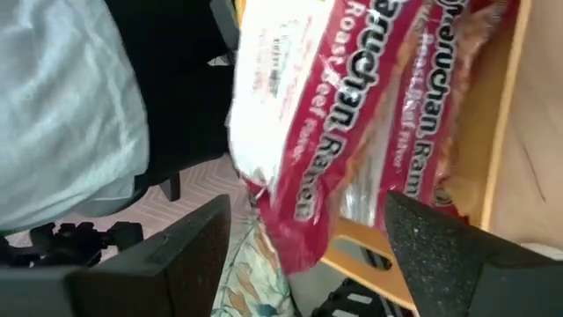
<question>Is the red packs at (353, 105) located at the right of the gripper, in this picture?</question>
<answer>Yes.</answer>
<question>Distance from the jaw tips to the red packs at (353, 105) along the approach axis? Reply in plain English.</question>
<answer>Along where the gripper points, the separation between its tips and the red packs at (353, 105) is 1.8cm.</answer>
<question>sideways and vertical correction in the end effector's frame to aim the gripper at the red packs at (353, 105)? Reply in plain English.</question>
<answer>The alignment correction needed for the red packs at (353, 105) in the gripper frame is 1.8cm to the right and 3.6cm up.</answer>
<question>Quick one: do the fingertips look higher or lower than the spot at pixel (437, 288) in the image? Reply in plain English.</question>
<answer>The fingertips are higher in the image.</answer>
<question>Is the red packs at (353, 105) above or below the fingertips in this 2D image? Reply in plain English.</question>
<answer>In the 2D image, the red packs at (353, 105) is above the fingertips.</answer>
